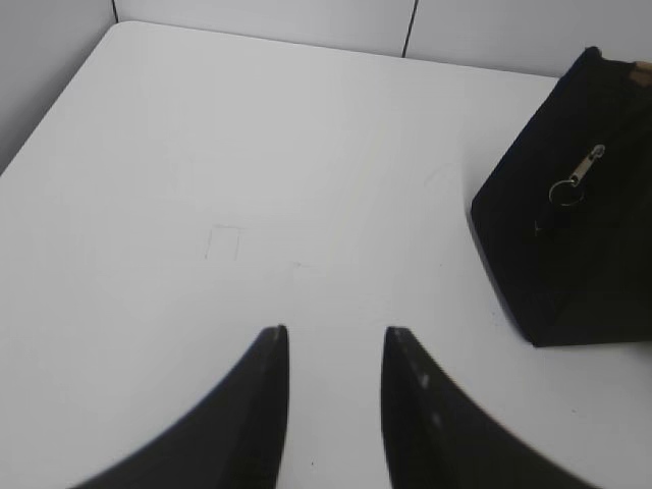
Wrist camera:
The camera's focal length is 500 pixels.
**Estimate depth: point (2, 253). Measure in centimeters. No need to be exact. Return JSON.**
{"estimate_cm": 40}

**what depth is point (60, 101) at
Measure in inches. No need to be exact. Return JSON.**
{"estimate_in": 22}

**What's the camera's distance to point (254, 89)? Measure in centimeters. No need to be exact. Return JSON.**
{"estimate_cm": 60}

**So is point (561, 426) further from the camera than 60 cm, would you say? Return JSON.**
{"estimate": false}

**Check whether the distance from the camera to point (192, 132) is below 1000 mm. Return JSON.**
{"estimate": true}

